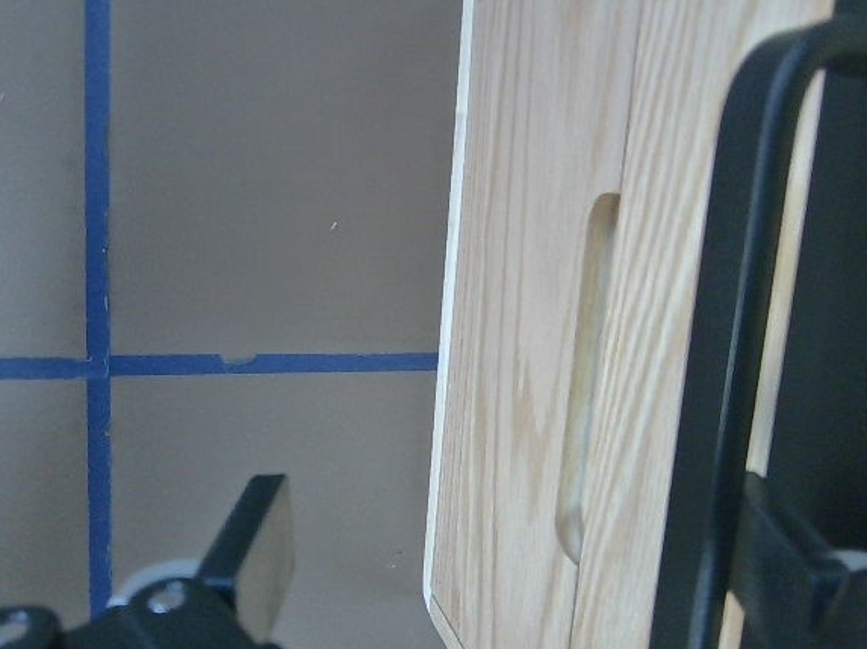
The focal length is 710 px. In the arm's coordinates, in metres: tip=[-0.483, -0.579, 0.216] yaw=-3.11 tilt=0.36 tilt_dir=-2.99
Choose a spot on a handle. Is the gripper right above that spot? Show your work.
Handle: at (711, 418)
Spot straight below the gripper: (334, 335)
Error right in the image ≈ 0.024 m
Error up in the image ≈ 0.026 m (as if seen from straight overhead; perspective puts the point's pixel below the landing spot)
Image right, in the arm's axes = (cos(yaw), sin(yaw)) = (cos(-3.11), sin(-3.11)) = (-1.000, -0.032)
Image up, in the arm's axes = (-sin(yaw), cos(yaw)) = (0.032, -1.000)
Move = error right × image right + error up × image up = 0.024 × (-1.000, -0.032) + 0.026 × (0.032, -1.000) = (-0.023, -0.027) m
Goal = tip + move = (-0.483, -0.579) + (-0.023, -0.027) = (-0.506, -0.606) m
Length of the move = √((-0.023)² + (-0.027)²) = 0.035 m
Lined up (within 0.02 m)? 0.035 ≥ 0.02, so no
